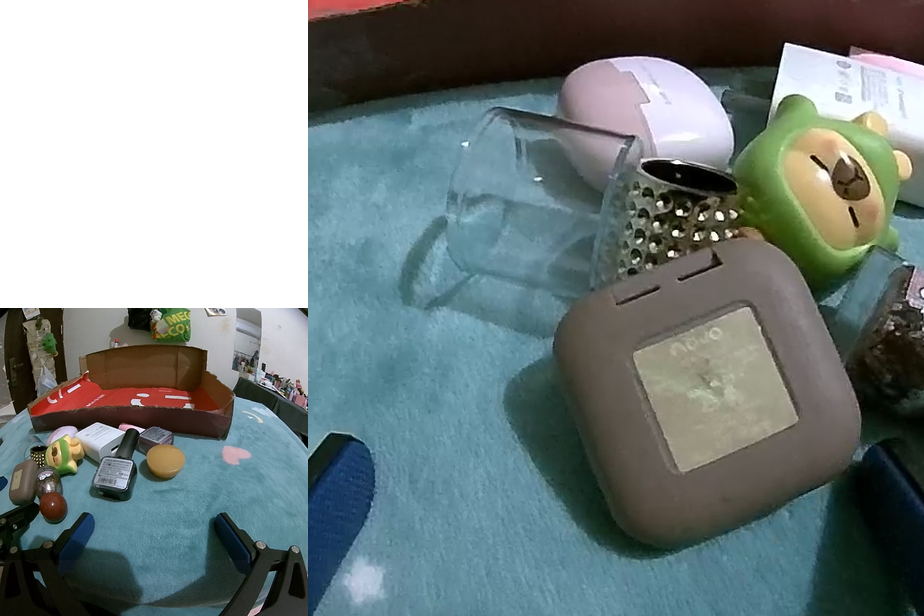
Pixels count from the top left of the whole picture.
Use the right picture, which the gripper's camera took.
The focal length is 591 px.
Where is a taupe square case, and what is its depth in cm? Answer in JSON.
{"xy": [703, 396], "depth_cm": 9.6}
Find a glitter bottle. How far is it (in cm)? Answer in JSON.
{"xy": [913, 342], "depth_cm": 10.3}
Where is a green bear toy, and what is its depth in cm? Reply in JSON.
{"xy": [817, 200], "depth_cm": 12.1}
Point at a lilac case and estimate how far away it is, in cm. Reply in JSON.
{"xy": [646, 110], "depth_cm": 14.8}
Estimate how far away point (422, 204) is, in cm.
15.6
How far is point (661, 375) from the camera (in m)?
0.097
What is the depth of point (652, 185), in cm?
11.6
